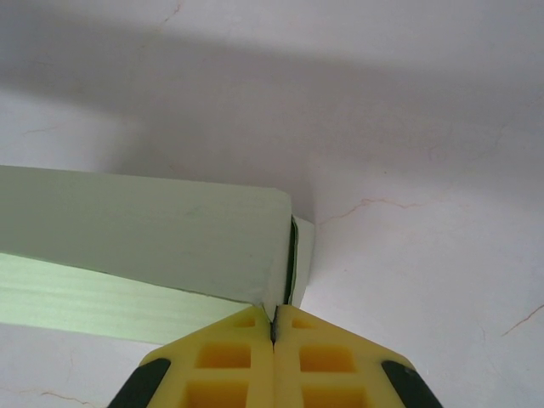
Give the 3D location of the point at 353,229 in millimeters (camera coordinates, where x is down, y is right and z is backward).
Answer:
(15, 48, -192)

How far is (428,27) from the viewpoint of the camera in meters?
0.176

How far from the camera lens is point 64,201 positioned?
128mm

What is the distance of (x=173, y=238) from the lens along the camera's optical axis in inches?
4.34

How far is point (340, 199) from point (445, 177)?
57mm

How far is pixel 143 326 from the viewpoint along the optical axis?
0.112 meters

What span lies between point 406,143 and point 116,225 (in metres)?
0.151

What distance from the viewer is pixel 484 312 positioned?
18.1 centimetres

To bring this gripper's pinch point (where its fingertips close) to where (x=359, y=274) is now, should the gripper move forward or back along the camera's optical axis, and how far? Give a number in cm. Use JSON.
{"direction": "forward", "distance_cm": 9.9}

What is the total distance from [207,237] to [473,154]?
14.9 cm

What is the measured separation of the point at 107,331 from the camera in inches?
4.62

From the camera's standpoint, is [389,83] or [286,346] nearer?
[286,346]

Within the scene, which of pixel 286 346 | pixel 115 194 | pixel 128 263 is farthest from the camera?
pixel 115 194

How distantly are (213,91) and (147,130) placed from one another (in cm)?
5.0

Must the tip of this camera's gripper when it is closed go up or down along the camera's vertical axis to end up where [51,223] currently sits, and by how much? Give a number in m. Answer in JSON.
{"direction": "up", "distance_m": 0.026}

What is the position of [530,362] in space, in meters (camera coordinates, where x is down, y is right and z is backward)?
(0.085, 0.140, -0.178)

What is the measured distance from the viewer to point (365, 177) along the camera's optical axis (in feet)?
0.618

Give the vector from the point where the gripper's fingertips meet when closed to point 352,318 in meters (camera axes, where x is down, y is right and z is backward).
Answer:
(0.033, 0.047, -0.102)

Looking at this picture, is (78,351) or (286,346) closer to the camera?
(286,346)

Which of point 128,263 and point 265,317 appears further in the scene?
point 128,263

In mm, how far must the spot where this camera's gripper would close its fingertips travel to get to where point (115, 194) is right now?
80

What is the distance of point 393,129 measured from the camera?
18.4 centimetres

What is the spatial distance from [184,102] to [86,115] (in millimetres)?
71

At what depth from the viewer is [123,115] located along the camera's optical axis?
0.216 m

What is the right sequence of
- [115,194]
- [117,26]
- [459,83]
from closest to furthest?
[115,194]
[459,83]
[117,26]

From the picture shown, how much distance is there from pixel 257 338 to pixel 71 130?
0.217 metres

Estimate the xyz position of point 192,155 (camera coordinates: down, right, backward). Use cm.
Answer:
(-3.0, -4.9, -20.8)
